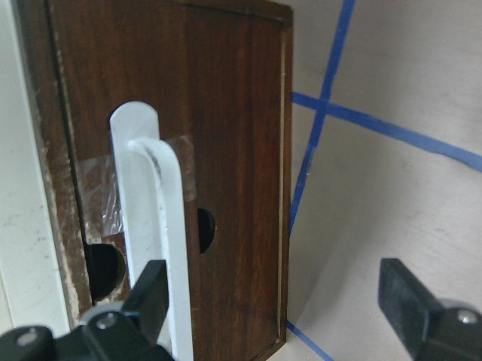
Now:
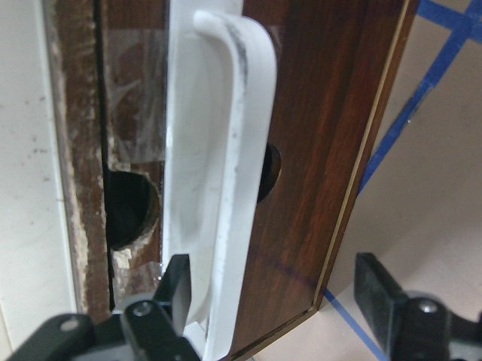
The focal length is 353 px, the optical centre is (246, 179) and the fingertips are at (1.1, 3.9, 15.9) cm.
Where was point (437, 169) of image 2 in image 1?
[334, 205]
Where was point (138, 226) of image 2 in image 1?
[112, 282]
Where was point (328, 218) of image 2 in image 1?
[269, 257]
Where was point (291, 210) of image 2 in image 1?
[233, 255]
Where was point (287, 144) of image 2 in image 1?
[216, 206]
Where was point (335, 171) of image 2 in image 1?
[263, 219]
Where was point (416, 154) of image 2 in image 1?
[318, 196]
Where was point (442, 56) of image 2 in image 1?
[315, 127]
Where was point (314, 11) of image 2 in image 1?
[212, 119]
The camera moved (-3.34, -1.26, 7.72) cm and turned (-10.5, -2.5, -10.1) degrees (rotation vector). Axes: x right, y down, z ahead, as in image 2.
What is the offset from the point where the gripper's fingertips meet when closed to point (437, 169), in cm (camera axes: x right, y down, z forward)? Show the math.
In image 1: (334, 205)
Lens distortion: small
Without the rotation = (334, 205) rotated by (10.5, 2.5, 10.1) degrees = (350, 157)
Shift in x = 350 − 437 = -87 px
Pixels from centre = 350 − 246 = 104 px
Depth = (focal length × move right − pixels from centre × move ahead) ÷ shift = (353 × (-3.34) − 104 × 7.72) ÷ (-87) = (-1179.02 − 802.88) ÷ (-87) = -1981.9 ÷ (-87) = 22.8 cm
Right of the camera = (x − centre x) × depth ÷ focal length = (437 − 246) × 22.8 ÷ 353 = 12.3 cm
Down from the camera = (y − centre y) × depth ÷ focal length = (169 − 179) × 22.8 ÷ 353 = -0.6 cm
From the fingertips = (right, down, depth) − fingertips = (12.3, -0.6, 22.8) − (1.1, 3.9, 15.9) = (11.2, -4.5, 6.9) cm
Would the fingertips close on that exact spot? no
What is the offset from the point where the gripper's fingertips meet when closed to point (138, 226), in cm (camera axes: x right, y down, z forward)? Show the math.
In image 1: (112, 282)
Lens distortion: small
Without the rotation = (112, 282) rotated by (10.5, 2.5, 10.1) degrees = (123, 192)
Shift in y = 192 − 226 = -34 px
Pixels from centre = 192 − 179 = 13 px
Depth = (focal length × move down − pixels from centre × move ahead) ÷ shift = (353 × (-1.26) − 13 × 7.72) ÷ (-34) = (-444.78 − 100.36) ÷ (-34) = -545.14 ÷ (-34) = 16.0 cm
Right of the camera = (x − centre x) × depth ÷ focal length = (138 − 246) × 16.0 ÷ 353 = -4.9 cm
Down from the camera = (y − centre y) × depth ÷ focal length = (226 − 179) × 16.0 ÷ 353 = 2.1 cm
From the fingertips = (right, down, depth) − fingertips = (-4.9, 2.1, 16.0) − (1.1, 3.9, 15.9) = (-6.0, -1.8, 0.1) cm
Would the fingertips close on that exact spot? no
